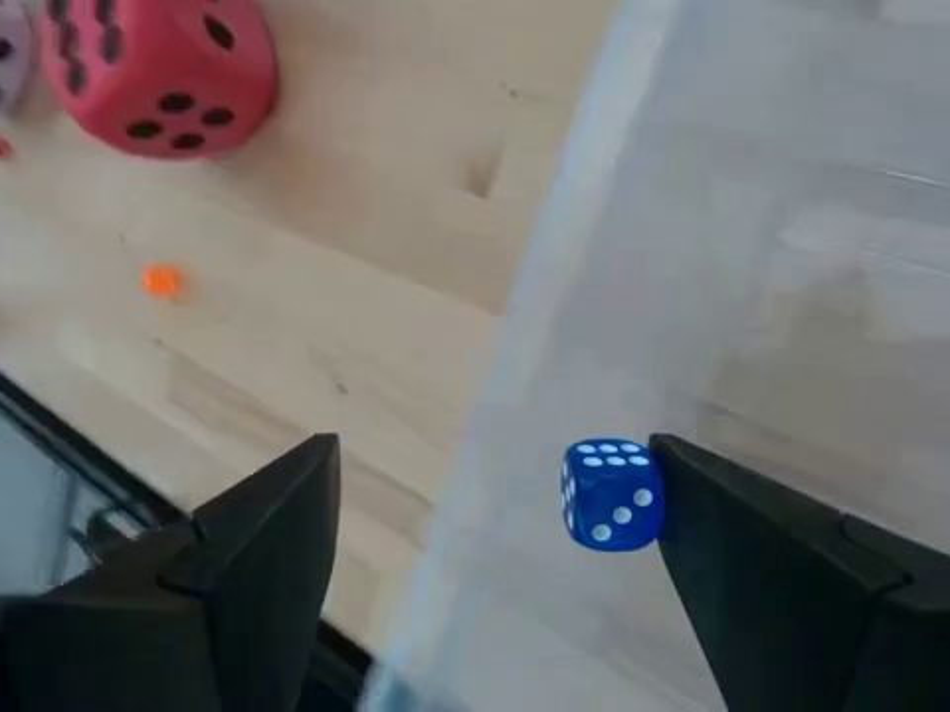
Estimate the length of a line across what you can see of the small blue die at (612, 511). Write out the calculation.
Actual size ≈ 1.8 cm
Edge pixels: (612, 440), (612, 550)
Apparent size = 550 − 440 = 110 px
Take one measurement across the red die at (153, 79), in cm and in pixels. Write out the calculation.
Actual size ≈ 10.6 cm
Edge pixels: (48, 79), (276, 79)
Apparent size = 276 − 48 = 228 px
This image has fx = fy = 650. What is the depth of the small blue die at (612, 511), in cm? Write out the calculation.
Depth = focal length × actual size ÷ apparent size = 650 × 1.8 ÷ 110 = 10.6 cm
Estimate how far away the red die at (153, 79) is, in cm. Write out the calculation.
Depth = focal length × actual size ÷ apparent size = 650 × 10.6 ÷ 228 = 30.2 cm
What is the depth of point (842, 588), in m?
0.063
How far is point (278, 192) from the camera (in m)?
0.344
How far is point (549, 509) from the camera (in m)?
0.275
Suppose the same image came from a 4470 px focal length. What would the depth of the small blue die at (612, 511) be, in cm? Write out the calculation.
Depth = focal length × actual size ÷ apparent size = 4470 × 1.8 ÷ 110 = 73.1 cm
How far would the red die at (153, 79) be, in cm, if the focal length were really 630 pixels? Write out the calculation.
Depth = focal length × actual size ÷ apparent size = 630 × 10.6 ÷ 228 = 29.3 cm
